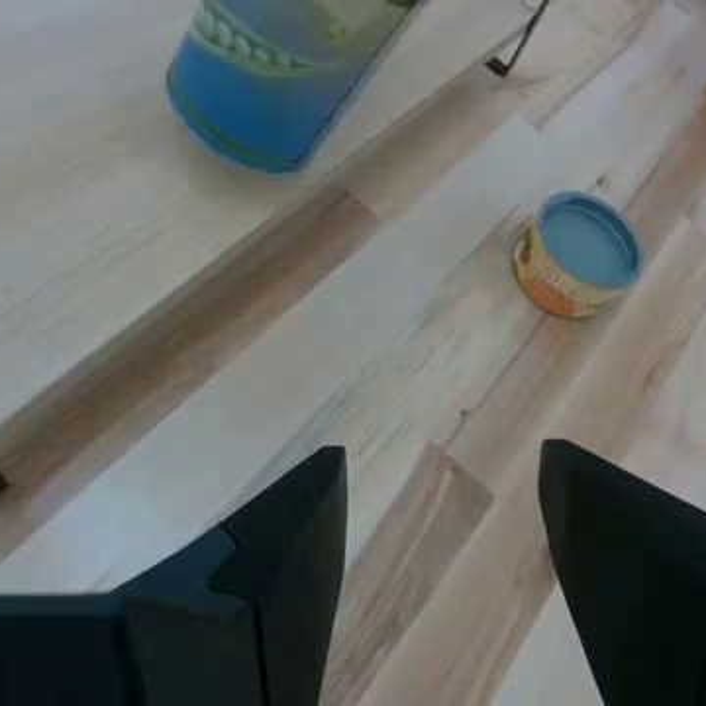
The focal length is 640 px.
Does the can near (579, 248) lie on the left-hand or right-hand side of the gripper?
Answer:
Right!
How far in the gripper's pointing direction does the can near (579, 248) lie beyond the fingertips, in mm? A rough figure will do.
Answer:
252 mm forward.
